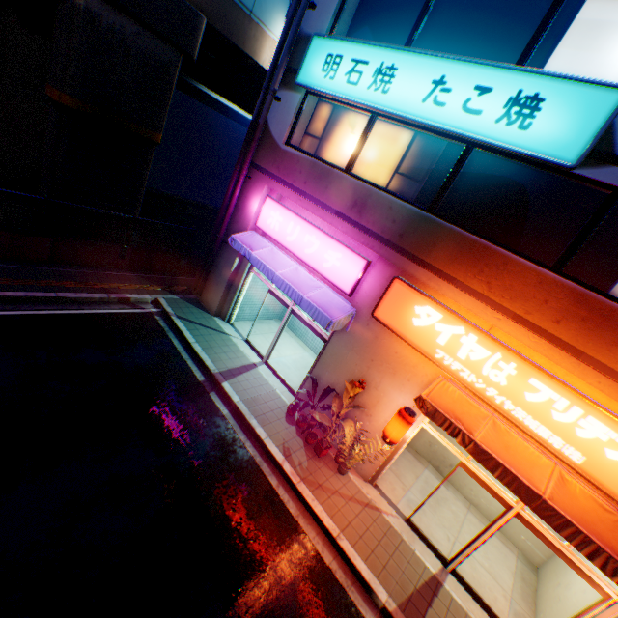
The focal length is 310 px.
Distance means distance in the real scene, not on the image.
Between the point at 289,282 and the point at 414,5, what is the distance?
25.5 feet

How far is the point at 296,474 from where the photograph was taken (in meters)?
7.70

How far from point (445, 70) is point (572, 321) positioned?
5.80 meters

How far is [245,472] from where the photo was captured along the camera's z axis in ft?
24.1

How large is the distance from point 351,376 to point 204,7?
13.9 m

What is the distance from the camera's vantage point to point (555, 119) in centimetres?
558

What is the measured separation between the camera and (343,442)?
336 inches

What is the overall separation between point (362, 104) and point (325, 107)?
6.80ft

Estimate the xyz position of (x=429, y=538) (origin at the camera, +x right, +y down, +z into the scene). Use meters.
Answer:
(2.99, 5.70, 7.68)

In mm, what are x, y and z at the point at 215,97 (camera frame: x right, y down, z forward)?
(-6375, -14501, 21141)

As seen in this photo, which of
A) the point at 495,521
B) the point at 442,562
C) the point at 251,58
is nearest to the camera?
the point at 495,521

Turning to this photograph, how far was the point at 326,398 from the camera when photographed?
9.27 m

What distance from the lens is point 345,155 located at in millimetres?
9164

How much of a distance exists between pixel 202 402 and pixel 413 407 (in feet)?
18.5

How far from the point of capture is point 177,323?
10844 millimetres

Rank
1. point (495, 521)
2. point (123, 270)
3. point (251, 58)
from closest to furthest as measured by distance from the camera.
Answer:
point (495, 521) < point (123, 270) < point (251, 58)

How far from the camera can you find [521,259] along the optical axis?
6.00 meters

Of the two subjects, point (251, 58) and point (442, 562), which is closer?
point (442, 562)

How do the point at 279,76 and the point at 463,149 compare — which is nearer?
the point at 463,149

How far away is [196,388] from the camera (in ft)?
29.3

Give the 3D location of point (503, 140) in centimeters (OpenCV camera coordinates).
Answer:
(383, -332, 608)

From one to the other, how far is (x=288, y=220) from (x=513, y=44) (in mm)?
6619
